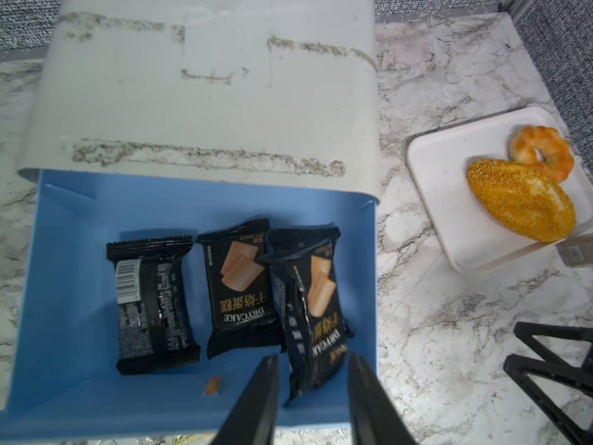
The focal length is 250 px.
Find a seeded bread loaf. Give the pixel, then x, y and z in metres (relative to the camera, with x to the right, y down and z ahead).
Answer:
(520, 204), at (0.317, -0.024, 0.335)

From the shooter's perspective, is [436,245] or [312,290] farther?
[436,245]

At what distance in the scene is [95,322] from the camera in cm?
16.9

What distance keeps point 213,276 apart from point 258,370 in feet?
0.340

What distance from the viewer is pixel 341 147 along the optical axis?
0.462 ft

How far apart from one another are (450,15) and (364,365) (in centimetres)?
64.3

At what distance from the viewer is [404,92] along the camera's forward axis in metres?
0.419

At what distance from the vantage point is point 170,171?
0.129m

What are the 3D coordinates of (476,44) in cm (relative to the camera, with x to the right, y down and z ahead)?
(34.6, -31.9, 46.3)

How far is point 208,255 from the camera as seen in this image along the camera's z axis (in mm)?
178

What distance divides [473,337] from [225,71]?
0.414 metres

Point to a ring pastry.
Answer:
[540,154]

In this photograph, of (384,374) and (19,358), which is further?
(384,374)

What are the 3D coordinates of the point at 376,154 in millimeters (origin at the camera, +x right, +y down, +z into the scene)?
(50, -39, 150)

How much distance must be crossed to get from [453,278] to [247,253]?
1.048 ft

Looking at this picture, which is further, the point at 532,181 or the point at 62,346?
the point at 532,181

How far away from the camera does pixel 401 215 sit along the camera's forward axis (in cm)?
36.7

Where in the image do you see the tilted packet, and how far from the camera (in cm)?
[294, 308], 14.6 cm

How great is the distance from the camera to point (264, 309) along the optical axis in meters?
0.175

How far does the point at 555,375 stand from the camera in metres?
0.185
